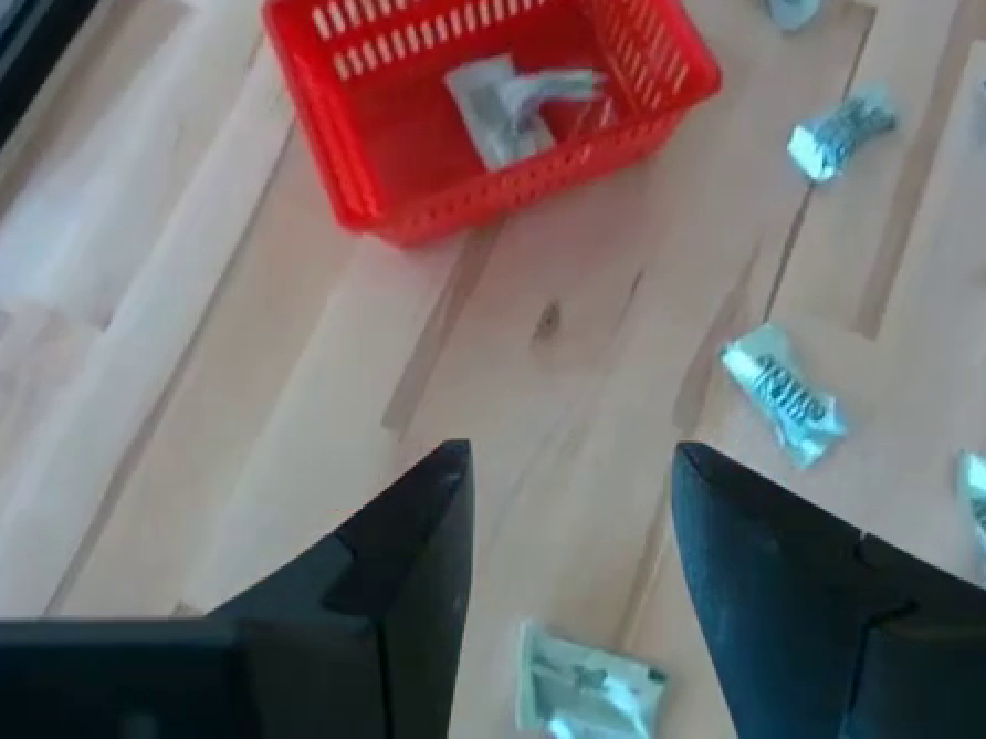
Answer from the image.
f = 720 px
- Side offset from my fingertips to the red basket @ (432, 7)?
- 4.5 centimeters to the left.
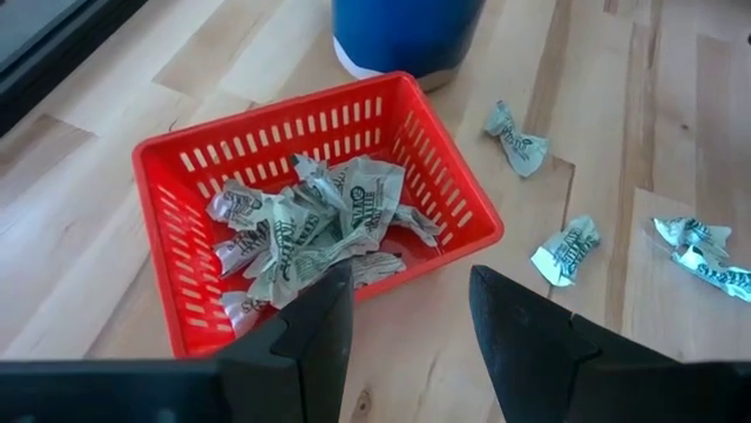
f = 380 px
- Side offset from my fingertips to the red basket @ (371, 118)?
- 1.5 centimeters to the left.
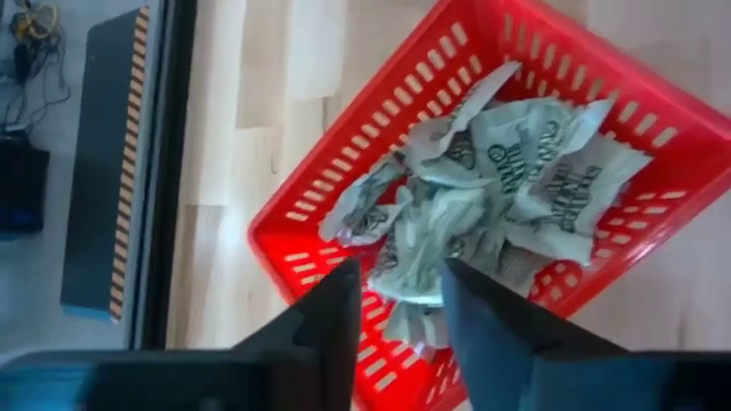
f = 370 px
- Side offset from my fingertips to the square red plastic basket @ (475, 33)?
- 3.6 centimeters to the right.
